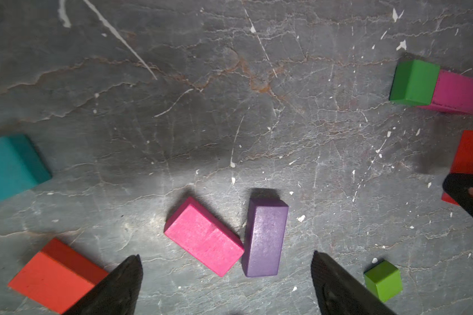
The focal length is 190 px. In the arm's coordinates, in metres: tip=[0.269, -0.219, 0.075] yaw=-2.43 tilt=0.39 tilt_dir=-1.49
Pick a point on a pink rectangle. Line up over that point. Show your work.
Pink rectangle: pixel (204, 236)
Going straight down, the gripper lands at: (212, 222)
Gap right in the picture ≈ -0.006 m
Gap up in the picture ≈ -0.009 m
Picture right, in the arm's axes = (cos(yaw), sin(yaw)) = (cos(-2.43), sin(-2.43)) = (-0.757, -0.653)
Picture up, in the arm's axes = (-sin(yaw), cos(yaw)) = (0.653, -0.757)
Move = gap right × picture right + gap up × picture up = -0.006 × (-0.757, -0.653) + (-0.009) × (0.653, -0.757) = (-0.001, 0.011) m
Goal = tip + move = (0.269, -0.219) + (-0.001, 0.011) = (0.268, -0.208) m
Length of the move = √((-0.001)² + 0.011²) = 0.011 m
Lined up already (within 0.02 m)? 0.011 < 0.02, so yes
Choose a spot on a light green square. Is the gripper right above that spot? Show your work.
Light green square: pixel (383, 279)
Going straight down, the gripper lands at: (212, 222)
Gap right in the picture ≈ 0.176 m
Gap up in the picture ≈ -0.078 m
Picture right, in the arm's axes = (cos(yaw), sin(yaw)) = (cos(-2.43), sin(-2.43)) = (-0.757, -0.653)
Picture up, in the arm's axes = (-sin(yaw), cos(yaw)) = (0.653, -0.757)
Move = gap right × picture right + gap up × picture up = 0.176 × (-0.757, -0.653) + (-0.078) × (0.653, -0.757) = (-0.184, -0.056) m
Goal = tip + move = (0.269, -0.219) + (-0.184, -0.056) = (0.085, -0.275) m
Length of the move = √((-0.184)² + (-0.056)²) = 0.192 m
Lined up (within 0.02 m)? 0.192 ≥ 0.02, so no
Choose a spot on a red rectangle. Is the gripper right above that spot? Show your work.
Red rectangle: pixel (54, 277)
Going straight down, the gripper lands at: (212, 222)
Gap right in the picture ≈ -0.105 m
Gap up in the picture ≈ -0.025 m
Picture right, in the arm's axes = (cos(yaw), sin(yaw)) = (cos(-2.43), sin(-2.43)) = (-0.757, -0.653)
Picture up, in the arm's axes = (-sin(yaw), cos(yaw)) = (0.653, -0.757)
Move = gap right × picture right + gap up × picture up = -0.105 × (-0.757, -0.653) + (-0.025) × (0.653, -0.757) = (0.063, 0.087) m
Goal = tip + move = (0.269, -0.219) + (0.063, 0.087) = (0.332, -0.132) m
Length of the move = √(0.063² + 0.087²) = 0.107 m
Lined up (within 0.02 m)? 0.107 ≥ 0.02, so no
